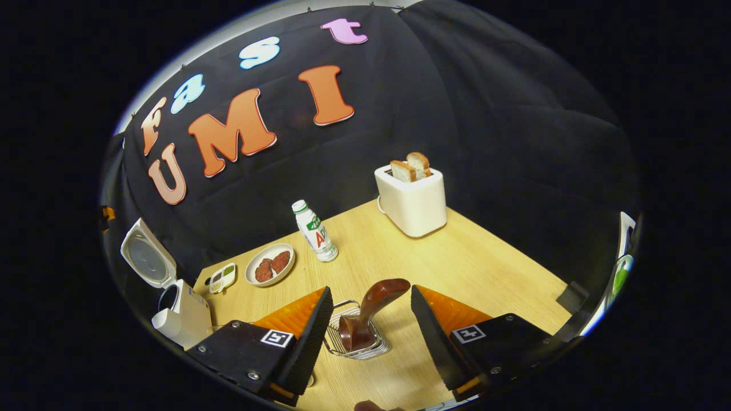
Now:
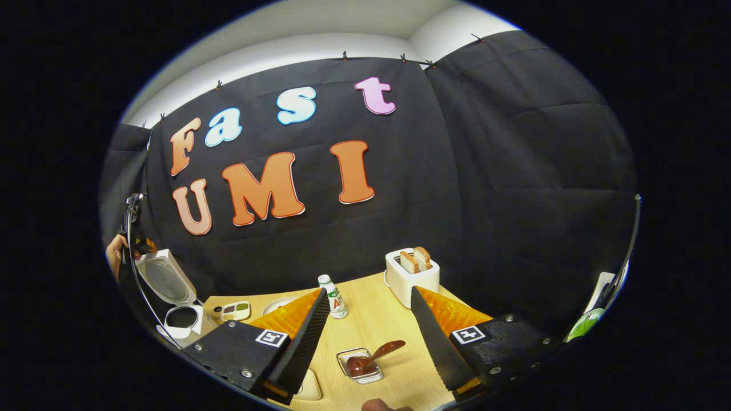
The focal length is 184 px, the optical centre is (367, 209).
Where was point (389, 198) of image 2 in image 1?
[372, 115]
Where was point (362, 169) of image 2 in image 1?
[337, 90]
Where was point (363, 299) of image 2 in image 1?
[355, 233]
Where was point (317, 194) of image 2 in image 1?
[289, 121]
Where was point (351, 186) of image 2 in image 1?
[326, 107]
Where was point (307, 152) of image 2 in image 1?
[273, 84]
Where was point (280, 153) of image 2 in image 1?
[244, 92]
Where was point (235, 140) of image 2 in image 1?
[198, 97]
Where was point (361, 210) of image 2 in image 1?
[341, 131]
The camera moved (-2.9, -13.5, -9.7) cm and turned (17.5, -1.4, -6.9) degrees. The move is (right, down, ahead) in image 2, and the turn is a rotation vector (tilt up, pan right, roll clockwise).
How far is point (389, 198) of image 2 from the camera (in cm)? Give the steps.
Match in image 1: (372, 115)
Lens distortion: too large to triangulate
Estimated depth ≈ 81.6 cm
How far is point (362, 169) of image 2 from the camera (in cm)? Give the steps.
Match in image 1: (337, 90)
Lens distortion: too large to triangulate
Estimated depth ≈ 77.0 cm
